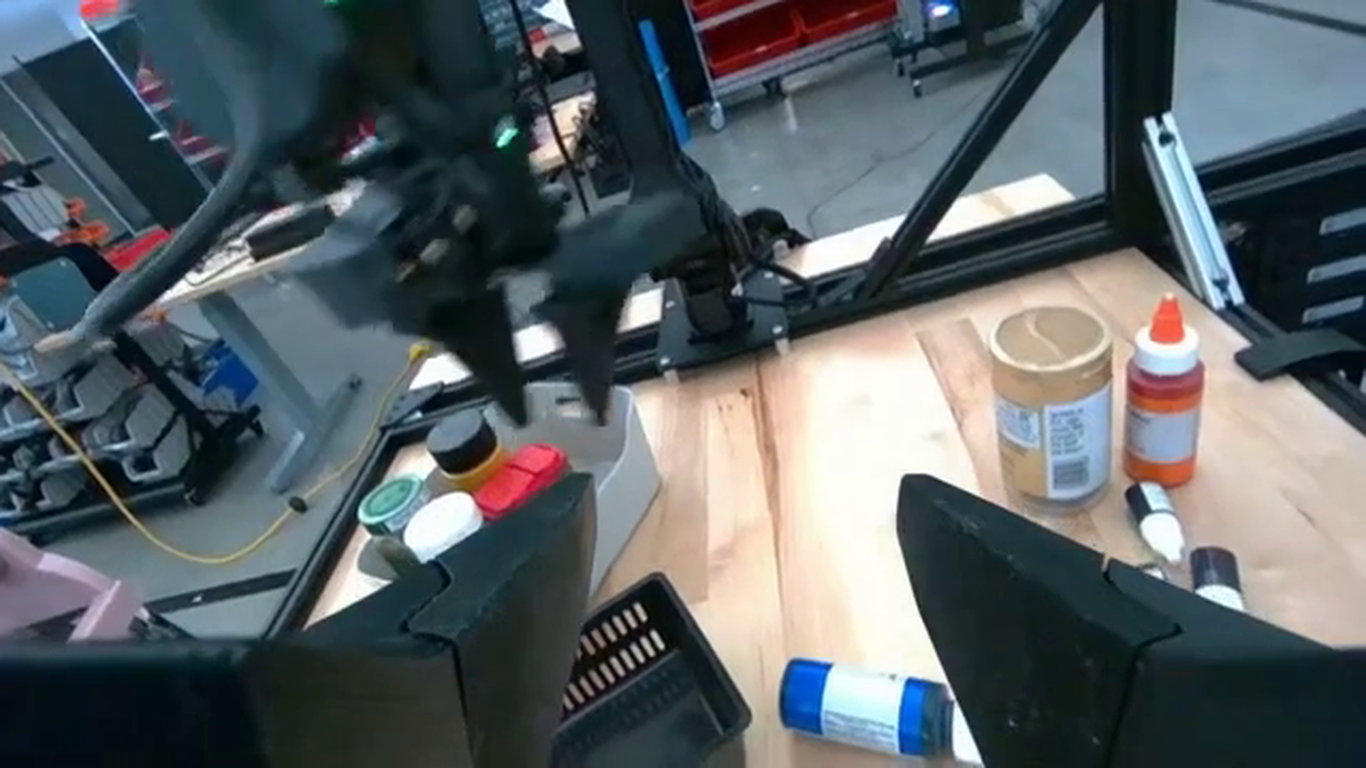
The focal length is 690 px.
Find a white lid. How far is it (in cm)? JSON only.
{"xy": [449, 521], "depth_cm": 40.2}
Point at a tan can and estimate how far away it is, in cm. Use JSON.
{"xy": [1051, 342], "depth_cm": 36.5}
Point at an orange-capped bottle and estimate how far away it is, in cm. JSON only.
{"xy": [1164, 397], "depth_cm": 35.9}
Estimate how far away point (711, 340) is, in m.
0.653
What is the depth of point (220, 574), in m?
2.225
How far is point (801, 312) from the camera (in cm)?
63.6
